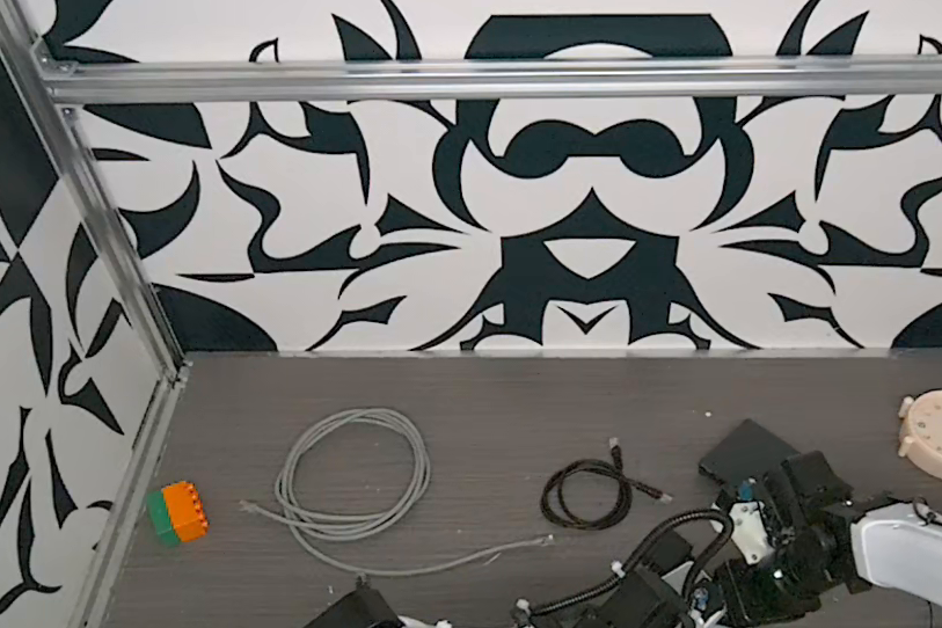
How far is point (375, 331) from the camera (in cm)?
126.6
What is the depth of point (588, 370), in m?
1.26
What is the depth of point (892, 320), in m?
1.26
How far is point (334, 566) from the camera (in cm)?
102.0
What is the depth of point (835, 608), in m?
1.00
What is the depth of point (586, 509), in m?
1.07
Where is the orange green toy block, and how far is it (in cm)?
(176, 511), 105.5 cm
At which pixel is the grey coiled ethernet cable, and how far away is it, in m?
(314, 527), 1.049 m
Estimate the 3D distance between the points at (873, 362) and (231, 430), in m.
0.90
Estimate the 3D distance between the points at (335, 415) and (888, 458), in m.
0.72
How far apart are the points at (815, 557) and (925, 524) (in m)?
0.11
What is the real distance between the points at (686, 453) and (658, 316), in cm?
23.1
